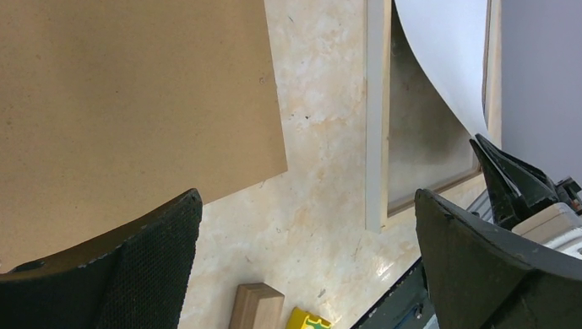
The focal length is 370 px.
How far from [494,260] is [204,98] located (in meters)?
0.228

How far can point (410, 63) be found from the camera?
0.456 metres

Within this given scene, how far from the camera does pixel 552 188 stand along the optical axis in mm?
319

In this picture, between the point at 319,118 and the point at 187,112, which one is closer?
the point at 187,112

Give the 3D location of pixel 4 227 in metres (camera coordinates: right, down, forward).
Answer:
(-0.154, 0.034, 0.203)

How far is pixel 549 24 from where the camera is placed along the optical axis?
0.637 metres

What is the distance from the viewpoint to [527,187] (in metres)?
0.316

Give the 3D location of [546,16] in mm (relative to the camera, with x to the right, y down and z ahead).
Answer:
(472, -273, 635)

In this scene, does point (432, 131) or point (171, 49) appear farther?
point (432, 131)

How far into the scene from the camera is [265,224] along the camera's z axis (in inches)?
13.05

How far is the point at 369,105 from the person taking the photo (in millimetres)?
404

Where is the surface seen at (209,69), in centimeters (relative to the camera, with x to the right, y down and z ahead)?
(-6.0, -7.0, 26.9)

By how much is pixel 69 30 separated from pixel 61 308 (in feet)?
0.639

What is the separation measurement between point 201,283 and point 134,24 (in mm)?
195

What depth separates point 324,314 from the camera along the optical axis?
1.339 feet

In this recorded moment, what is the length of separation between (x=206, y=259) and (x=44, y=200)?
0.123 metres

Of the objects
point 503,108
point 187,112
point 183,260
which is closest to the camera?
point 183,260

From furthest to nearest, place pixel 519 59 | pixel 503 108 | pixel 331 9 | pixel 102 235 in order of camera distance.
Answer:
pixel 503 108, pixel 519 59, pixel 331 9, pixel 102 235

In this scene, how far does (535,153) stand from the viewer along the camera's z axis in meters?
0.744

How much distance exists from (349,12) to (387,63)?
2.73 inches

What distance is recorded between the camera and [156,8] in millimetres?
238

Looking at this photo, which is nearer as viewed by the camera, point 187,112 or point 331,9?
point 187,112
